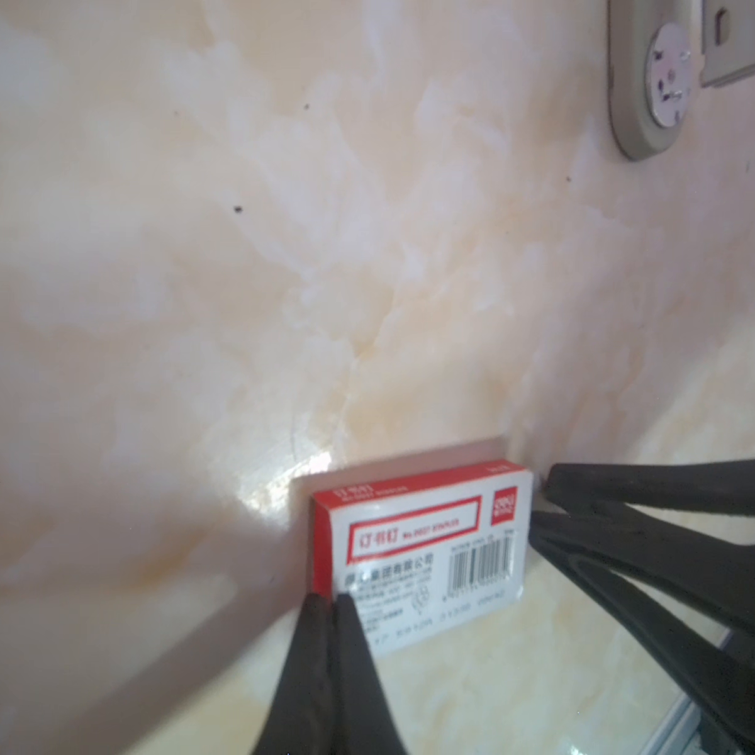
the red label at (506,496) horizontal side vs hand = Right.
the red label at (506,496) offset from the jaw tips along pointing direction = 1.2 inches.
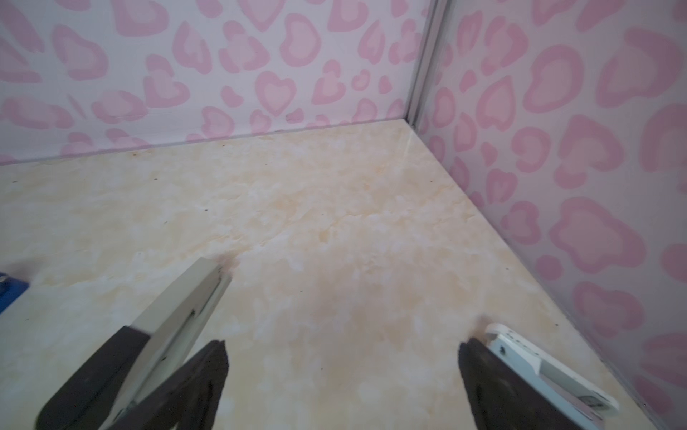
the stapler at (132,388) horizontal side vs hand = Left.
the stapler at (132,388) offset from the jaw tips along pointing direction = 2.0 inches.
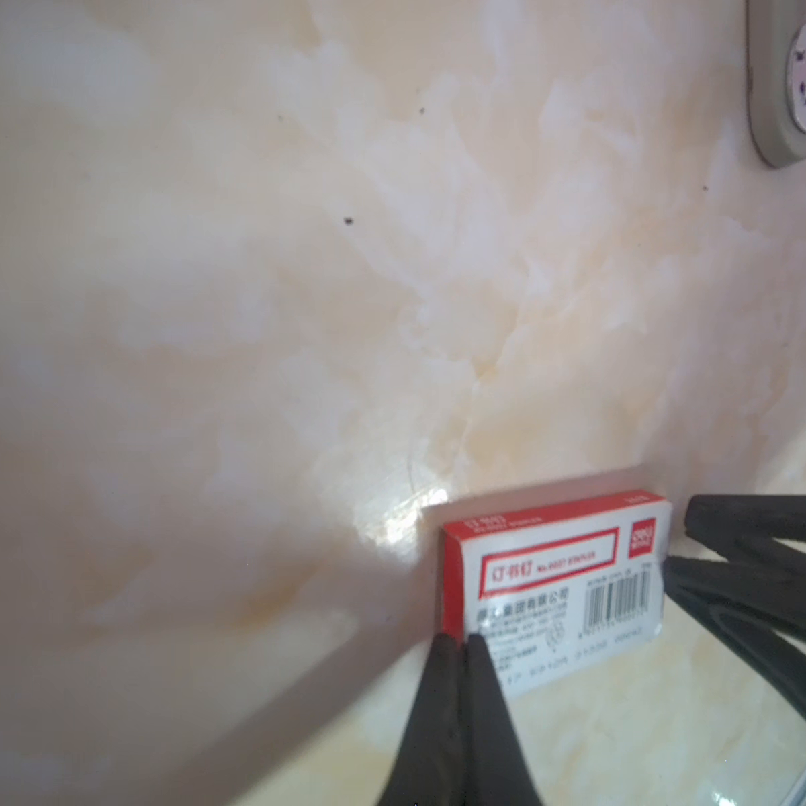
the red label at (644,530) horizontal side vs hand = Right.
the red label at (644,530) offset from the jaw tips along pointing direction = 1.3 inches.
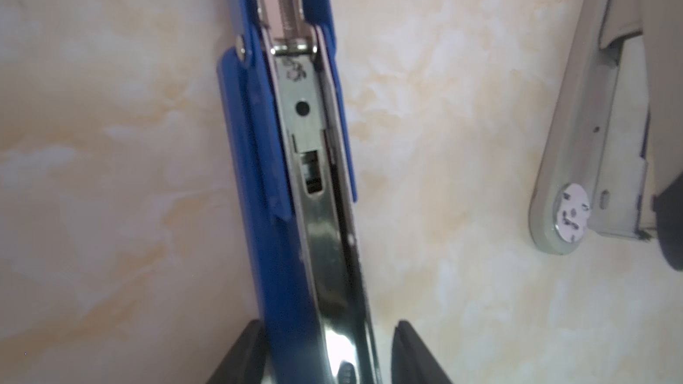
the grey stapler at (647,170) horizontal side vs hand = Right.
the grey stapler at (647,170) offset from the jaw tips along pointing direction = 1.8 inches.
